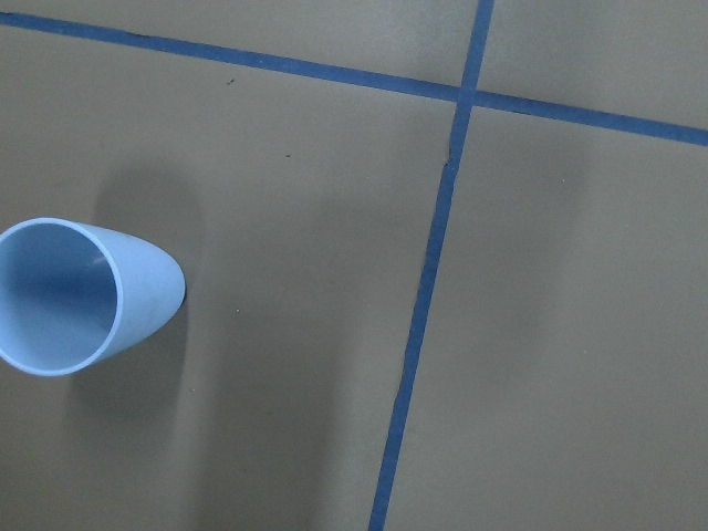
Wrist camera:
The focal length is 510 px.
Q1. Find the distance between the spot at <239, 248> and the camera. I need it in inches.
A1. It's about 14 in away.

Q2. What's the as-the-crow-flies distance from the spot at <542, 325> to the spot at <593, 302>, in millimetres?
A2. 36 mm

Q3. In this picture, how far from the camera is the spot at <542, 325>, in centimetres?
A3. The depth is 34 cm.

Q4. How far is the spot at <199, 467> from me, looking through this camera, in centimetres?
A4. Looks like 35 cm.

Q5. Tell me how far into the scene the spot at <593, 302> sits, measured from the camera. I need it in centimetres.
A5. Looks like 33 cm.

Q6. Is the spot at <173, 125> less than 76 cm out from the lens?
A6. yep

